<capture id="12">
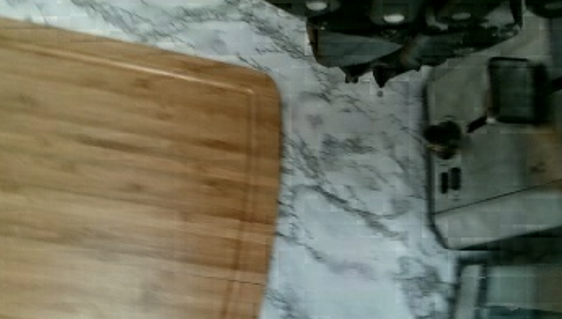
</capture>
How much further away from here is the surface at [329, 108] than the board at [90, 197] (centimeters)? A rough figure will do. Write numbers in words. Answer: Seven centimetres
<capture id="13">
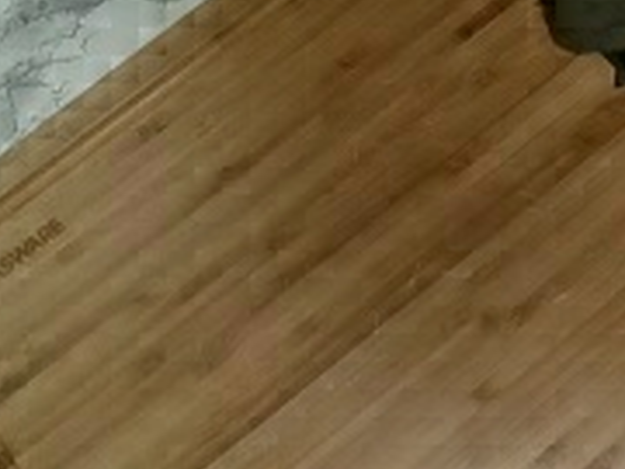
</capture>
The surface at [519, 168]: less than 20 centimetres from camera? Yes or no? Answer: No
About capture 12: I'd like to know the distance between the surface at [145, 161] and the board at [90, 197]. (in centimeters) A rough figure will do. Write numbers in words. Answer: Five centimetres
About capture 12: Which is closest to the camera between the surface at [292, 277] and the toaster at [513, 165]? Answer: The toaster at [513, 165]
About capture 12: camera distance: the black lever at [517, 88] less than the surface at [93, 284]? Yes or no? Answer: Yes
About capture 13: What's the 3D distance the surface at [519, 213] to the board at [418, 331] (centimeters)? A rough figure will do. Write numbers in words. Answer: Six centimetres
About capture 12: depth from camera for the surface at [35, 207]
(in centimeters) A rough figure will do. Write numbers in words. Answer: Thirty-five centimetres
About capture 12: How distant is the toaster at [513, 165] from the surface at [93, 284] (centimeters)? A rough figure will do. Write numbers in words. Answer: Twenty-eight centimetres
